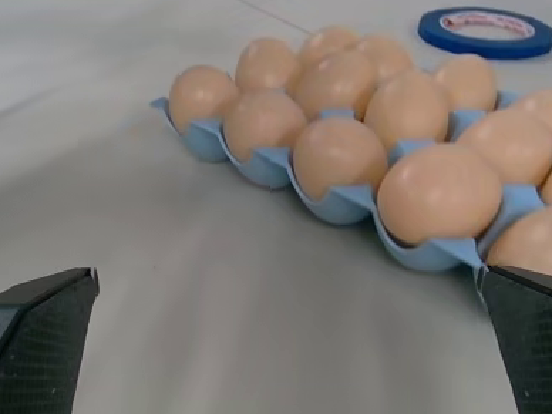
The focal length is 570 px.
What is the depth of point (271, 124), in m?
0.277
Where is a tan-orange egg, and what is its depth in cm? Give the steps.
Pixel: (438, 192)
Edge pixels: (377, 202), (499, 182)
Size in pixels = sqrt((499 - 377)^2 + (202 - 182)^2) = 124 px
Physical size: about 4.9 cm
Depth = focal length * physical size / size in pixels = 570 * 4.9 / 124 = 22.5 cm
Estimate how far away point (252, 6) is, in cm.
57.8
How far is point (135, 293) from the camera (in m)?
0.230
